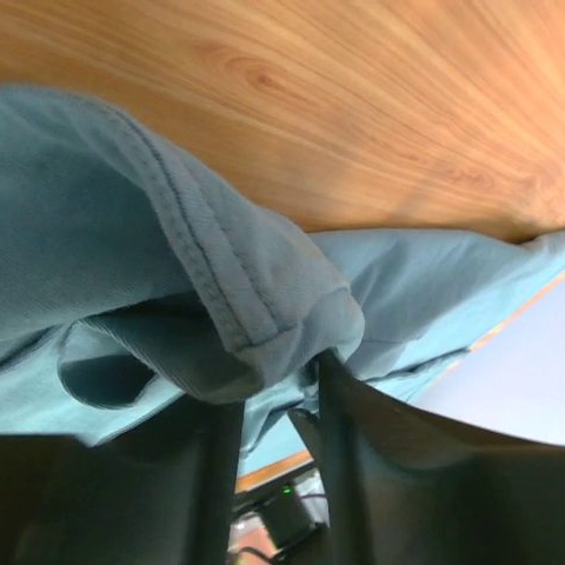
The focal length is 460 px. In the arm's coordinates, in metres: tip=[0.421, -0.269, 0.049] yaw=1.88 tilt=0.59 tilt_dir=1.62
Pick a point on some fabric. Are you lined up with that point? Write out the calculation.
Fabric: pixel (90, 277)
Going straight down, the gripper lands at: (230, 275)
Error right in the picture ~ -0.039 m
Error up in the picture ~ 0.059 m
Picture right, in the arm's axes = (cos(yaw), sin(yaw)) = (cos(1.88), sin(1.88)) = (-0.304, 0.953)
Picture up, in the arm's axes = (-sin(yaw), cos(yaw)) = (-0.953, -0.304)
Move = error right * picture right + error up * picture up = -0.039 * (-0.304, 0.953) + 0.059 * (-0.953, -0.304) = (-0.044, -0.055) m
Goal = tip + move = (0.421, -0.269) + (-0.044, -0.055) = (0.377, -0.324) m
Length of the move = sqrt((-0.044)**2 + (-0.055)**2) = 0.070 m
Lined up (within 0.02 m)? 0.070 >= 0.02, so no
